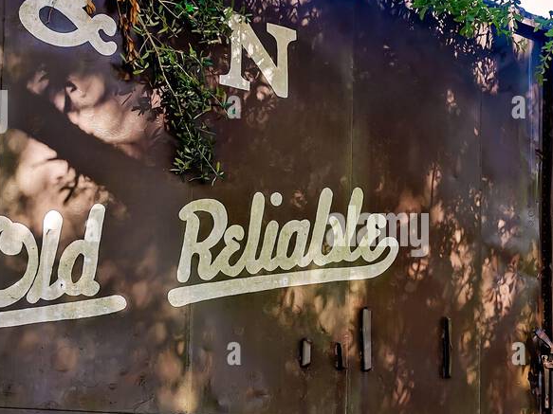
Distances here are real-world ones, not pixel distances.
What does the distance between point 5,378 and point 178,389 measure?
841 mm

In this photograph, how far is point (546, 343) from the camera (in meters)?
5.92

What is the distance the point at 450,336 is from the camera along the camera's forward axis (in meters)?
5.62

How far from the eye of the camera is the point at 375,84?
5.71 meters

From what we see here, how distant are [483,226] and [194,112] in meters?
2.03

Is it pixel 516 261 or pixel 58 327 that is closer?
pixel 58 327

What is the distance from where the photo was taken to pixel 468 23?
6.06 m

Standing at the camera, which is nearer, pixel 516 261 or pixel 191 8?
pixel 191 8

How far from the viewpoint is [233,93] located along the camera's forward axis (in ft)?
17.2

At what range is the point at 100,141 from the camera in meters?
4.83

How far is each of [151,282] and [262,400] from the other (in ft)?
2.82

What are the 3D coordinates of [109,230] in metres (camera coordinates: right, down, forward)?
(-0.80, 0.12, 4.76)

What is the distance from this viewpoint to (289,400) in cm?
508

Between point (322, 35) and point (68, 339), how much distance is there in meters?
2.26

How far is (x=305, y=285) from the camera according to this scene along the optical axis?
5245 mm

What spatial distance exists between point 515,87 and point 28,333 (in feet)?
11.5

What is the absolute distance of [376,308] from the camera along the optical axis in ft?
17.8

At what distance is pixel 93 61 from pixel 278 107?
1033 millimetres

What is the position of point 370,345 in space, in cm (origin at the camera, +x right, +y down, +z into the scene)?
(53, 78, 534)

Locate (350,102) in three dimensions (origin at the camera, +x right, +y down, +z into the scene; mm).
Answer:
(433, -604, 5595)
